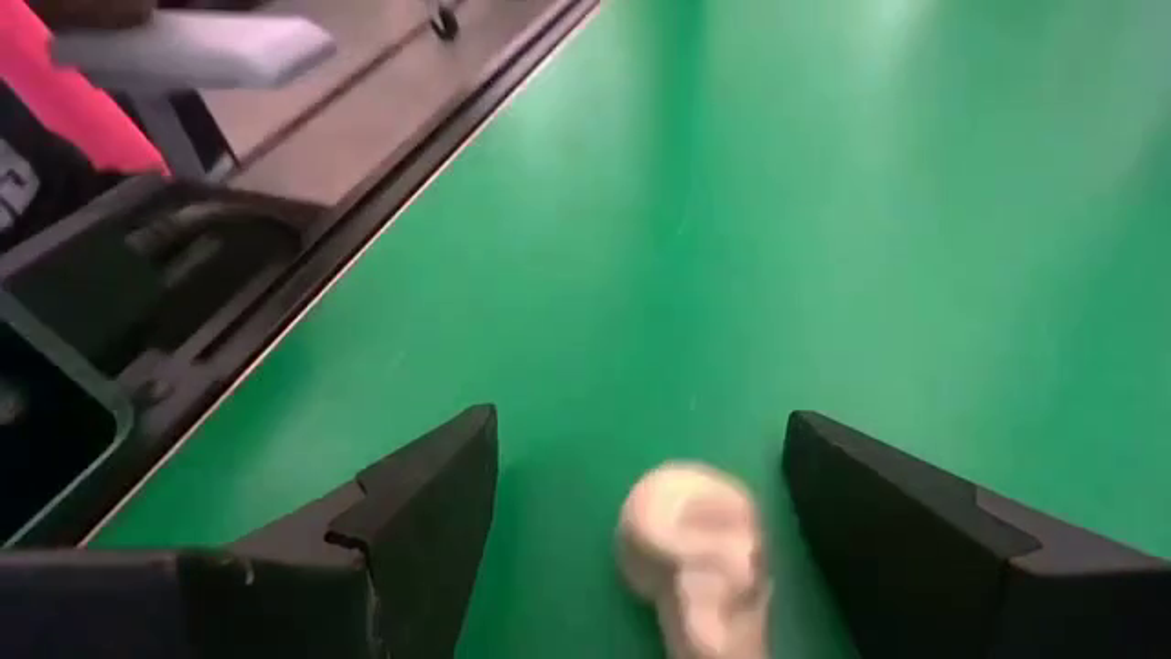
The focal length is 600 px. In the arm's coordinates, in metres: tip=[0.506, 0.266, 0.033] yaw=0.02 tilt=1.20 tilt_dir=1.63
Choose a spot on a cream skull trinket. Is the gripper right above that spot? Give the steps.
Cream skull trinket: pixel (692, 548)
Where the gripper would land: (650, 446)
Error right in the image ~ 0.004 m
Error up in the image ~ -0.028 m
Image right, in the arm's axes = (cos(yaw), sin(yaw)) = (cos(0.02), sin(0.02)) = (1.000, 0.020)
Image up, in the arm's axes = (-sin(yaw), cos(yaw)) = (-0.020, 1.000)
Move = error right * image right + error up * image up = 0.004 * (1.000, 0.020) + (-0.028) * (-0.020, 1.000) = (0.005, -0.028) m
Target = tip + move = (0.506, 0.266) + (0.005, -0.028) = (0.511, 0.238) m
Length of the move = sqrt(0.005**2 + (-0.028)**2) = 0.028 m
Lined up (within 0.02 m)? 0.028 >= 0.02, so no
